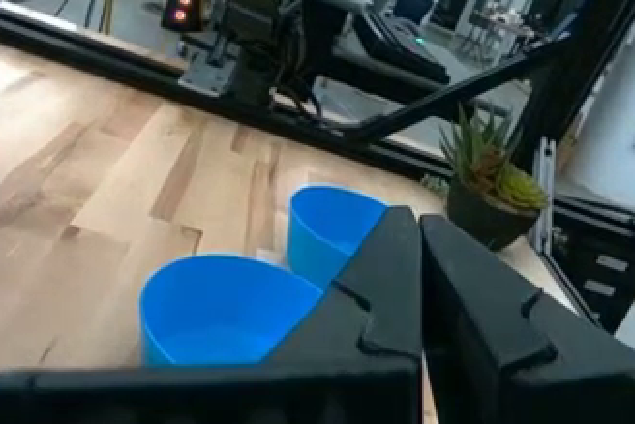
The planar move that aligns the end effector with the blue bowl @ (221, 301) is 108 mm left and 193 mm down.
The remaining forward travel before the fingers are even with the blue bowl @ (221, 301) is 253 mm.
